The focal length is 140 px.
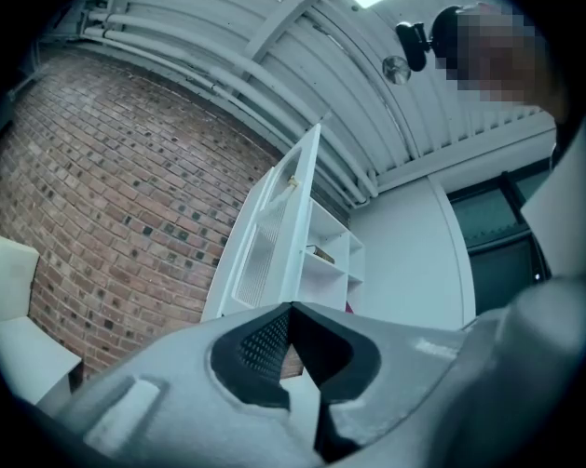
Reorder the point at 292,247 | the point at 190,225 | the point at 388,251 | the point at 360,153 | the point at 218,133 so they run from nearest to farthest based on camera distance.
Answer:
the point at 292,247
the point at 190,225
the point at 218,133
the point at 388,251
the point at 360,153

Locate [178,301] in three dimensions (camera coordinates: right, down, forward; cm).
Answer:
(-52.1, 31.1, 50.3)

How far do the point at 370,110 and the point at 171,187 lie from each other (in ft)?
5.519

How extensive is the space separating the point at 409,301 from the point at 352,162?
1.305 metres

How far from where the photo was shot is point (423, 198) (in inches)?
44.95

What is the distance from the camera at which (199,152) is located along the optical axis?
706mm

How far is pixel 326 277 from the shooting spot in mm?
957

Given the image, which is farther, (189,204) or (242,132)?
(242,132)

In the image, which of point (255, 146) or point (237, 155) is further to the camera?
point (255, 146)

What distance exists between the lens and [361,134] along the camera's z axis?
120.1cm

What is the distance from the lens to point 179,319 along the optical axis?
48.3 centimetres

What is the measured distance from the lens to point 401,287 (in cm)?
103.0

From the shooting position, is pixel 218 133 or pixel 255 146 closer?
pixel 218 133

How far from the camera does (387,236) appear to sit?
1333 mm

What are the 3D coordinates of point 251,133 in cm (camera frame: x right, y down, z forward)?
(-35.4, -85.0, 101.5)

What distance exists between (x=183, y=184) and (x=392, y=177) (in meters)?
1.969

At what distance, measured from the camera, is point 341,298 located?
0.811 metres

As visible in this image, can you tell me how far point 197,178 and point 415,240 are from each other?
1.784 m

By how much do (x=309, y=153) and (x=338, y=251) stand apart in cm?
79.2

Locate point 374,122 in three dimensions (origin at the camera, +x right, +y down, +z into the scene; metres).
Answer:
(0.798, -1.102, 1.055)

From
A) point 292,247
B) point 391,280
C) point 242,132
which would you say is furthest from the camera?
point 391,280

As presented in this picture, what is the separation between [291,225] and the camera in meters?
0.247

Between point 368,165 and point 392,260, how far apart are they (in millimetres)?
1152
